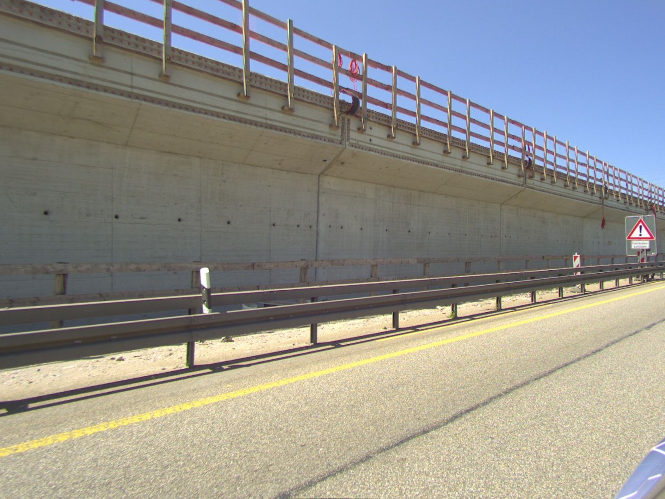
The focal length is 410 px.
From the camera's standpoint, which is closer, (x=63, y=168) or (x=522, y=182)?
(x=63, y=168)

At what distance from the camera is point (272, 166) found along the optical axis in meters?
10.2

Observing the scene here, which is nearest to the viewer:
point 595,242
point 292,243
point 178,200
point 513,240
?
point 178,200

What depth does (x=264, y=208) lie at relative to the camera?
10.1 m

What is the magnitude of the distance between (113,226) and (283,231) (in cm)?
386

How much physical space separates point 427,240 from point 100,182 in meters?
10.1

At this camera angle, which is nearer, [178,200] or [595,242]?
[178,200]

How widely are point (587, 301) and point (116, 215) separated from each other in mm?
12098

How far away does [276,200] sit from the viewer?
1028 cm

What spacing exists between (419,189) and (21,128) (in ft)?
35.4

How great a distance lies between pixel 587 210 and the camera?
23.2 meters

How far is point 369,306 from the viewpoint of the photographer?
275 inches

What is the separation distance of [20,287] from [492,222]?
15.7 metres

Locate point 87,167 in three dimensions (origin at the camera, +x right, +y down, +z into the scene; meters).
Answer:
(-4.54, -1.46, 7.65)

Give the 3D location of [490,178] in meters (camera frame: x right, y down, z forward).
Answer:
(5.76, -2.48, 15.00)

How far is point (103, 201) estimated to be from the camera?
784 cm

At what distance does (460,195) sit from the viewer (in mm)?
15561

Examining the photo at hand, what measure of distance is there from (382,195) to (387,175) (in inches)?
25.4

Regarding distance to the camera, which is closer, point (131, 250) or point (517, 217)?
point (131, 250)

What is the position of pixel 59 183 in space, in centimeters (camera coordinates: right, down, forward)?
(-487, -113, 737)

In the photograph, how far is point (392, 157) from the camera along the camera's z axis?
11578 mm

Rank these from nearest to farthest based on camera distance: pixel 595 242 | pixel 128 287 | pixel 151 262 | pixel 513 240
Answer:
pixel 151 262 < pixel 128 287 < pixel 513 240 < pixel 595 242

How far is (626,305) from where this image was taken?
35.6ft
